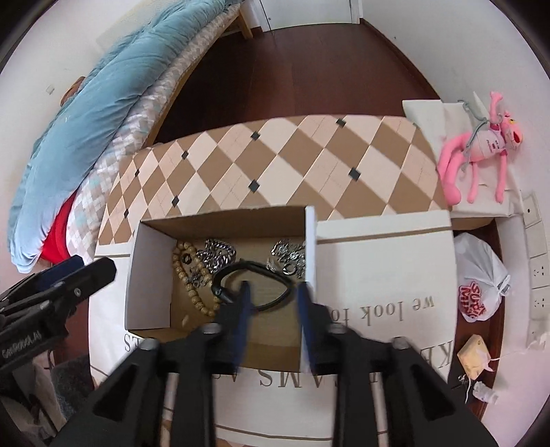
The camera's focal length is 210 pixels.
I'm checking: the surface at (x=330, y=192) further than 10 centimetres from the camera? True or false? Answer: true
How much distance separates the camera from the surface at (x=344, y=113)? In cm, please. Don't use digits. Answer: eighty-one centimetres
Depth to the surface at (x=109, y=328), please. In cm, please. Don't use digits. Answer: twenty-five centimetres
